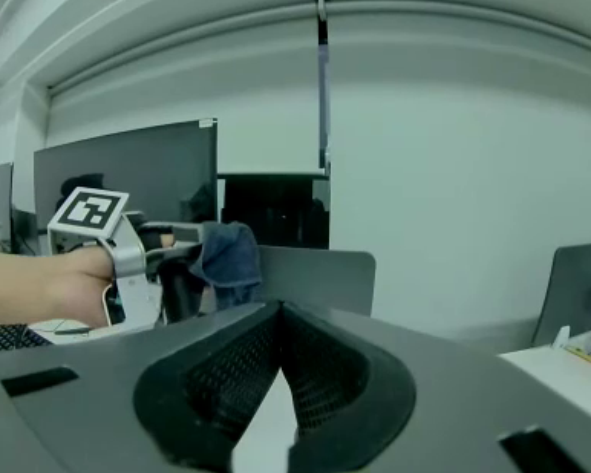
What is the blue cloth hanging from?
The blue cloth is hanging from a gripper held by a person.
Where along the depth axis is pixel x=464, y=138, counting from the camera? Report lengths in centimeters. No need to be exact. Reply in plain English.
That's 57 centimetres.
Which would the camera see as farther away: pixel x=228, y=254 or pixel x=360, y=189? Reply in plain English.
I'd go with pixel x=360, y=189.
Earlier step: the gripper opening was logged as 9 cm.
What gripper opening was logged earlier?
The gripper opening was logged as 9 cm.
What distance separates the cloth @ x=231, y=254 from the camera? Report lengths in centimeters. No need to be exact. Reply in plain English.
About 26 centimetres from the camera.
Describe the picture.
A wrist or gripper camera view shows a person's arm with a hand-held gripper holding a blue cloth, in front of dark monitors, grey chair-like panels and a pale wall.
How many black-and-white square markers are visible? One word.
One
